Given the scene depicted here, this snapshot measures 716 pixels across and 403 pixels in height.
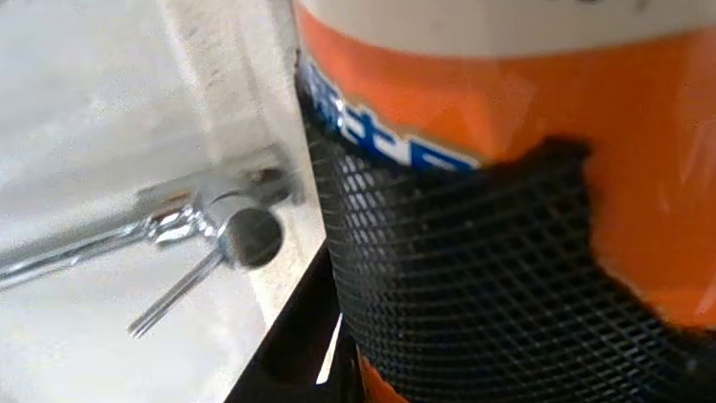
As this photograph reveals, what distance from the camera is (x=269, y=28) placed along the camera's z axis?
0.395 metres

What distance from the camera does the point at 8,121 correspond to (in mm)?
443

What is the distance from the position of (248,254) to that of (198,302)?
0.555 feet

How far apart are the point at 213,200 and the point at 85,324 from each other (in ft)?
0.594

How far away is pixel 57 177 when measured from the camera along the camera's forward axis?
0.465 m

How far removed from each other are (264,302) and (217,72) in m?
0.217

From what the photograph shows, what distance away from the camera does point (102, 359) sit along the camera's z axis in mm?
529

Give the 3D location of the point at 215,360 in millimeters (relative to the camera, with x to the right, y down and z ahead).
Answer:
(-132, 150, 575)

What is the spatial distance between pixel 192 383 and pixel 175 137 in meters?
0.235

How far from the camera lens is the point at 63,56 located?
442 millimetres

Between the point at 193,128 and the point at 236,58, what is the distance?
0.065 meters

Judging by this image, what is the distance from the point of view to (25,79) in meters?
0.438

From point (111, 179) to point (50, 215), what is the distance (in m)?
0.049

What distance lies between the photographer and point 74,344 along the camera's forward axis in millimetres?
516

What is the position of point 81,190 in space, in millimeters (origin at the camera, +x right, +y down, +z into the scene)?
(-201, -7, 474)

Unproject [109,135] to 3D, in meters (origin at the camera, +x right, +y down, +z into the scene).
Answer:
(-0.179, -0.047, 0.469)

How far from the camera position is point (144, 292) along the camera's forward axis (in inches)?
20.55

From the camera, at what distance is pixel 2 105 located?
0.438 meters
